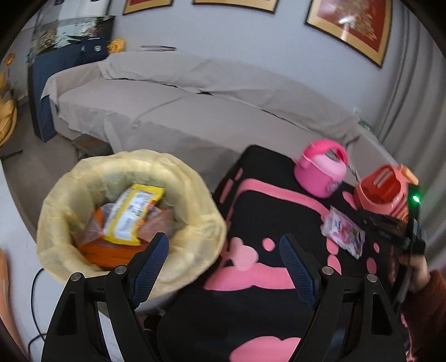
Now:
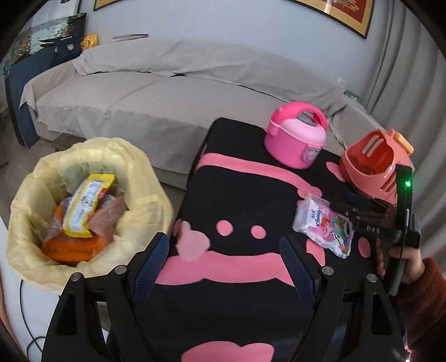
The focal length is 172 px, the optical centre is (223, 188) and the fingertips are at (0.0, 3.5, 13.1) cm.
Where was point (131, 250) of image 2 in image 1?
[192, 261]
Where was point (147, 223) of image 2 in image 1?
[208, 237]
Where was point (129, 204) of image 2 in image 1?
[186, 219]
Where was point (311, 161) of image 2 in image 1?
[333, 191]
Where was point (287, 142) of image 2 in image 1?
[315, 174]
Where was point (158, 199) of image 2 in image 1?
[216, 218]
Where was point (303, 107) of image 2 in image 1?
[330, 145]
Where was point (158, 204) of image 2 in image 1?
[216, 222]
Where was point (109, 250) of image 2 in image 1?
[172, 260]
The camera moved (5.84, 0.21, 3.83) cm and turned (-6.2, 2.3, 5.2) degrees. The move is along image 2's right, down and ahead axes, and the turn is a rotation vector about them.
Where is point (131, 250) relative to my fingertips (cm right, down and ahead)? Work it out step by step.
Match in image 1: (192, 261)
Lens distortion: too large to triangulate
Depth ≈ 14.7 cm
Right of the camera ≈ -9.2 cm
Down from the camera ≈ 6.3 cm
From the fingertips = (right, down, depth) − fingertips = (-9.2, 6.3, 14.7) − (0.0, 3.5, 13.1) = (-9.2, 2.8, 1.6) cm
Between the fingers? no
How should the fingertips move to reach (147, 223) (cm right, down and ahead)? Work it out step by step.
Match in image 1: (208, 237)
Lens distortion: too large to triangulate
Depth ≈ 16.8 cm
Right of the camera ≈ -8.1 cm
Down from the camera ≈ 3.7 cm
From the fingertips = (right, down, depth) − fingertips = (-8.1, 3.7, 16.8) − (0.0, 3.5, 13.1) = (-8.1, 0.2, 3.7) cm
Between the fingers? no
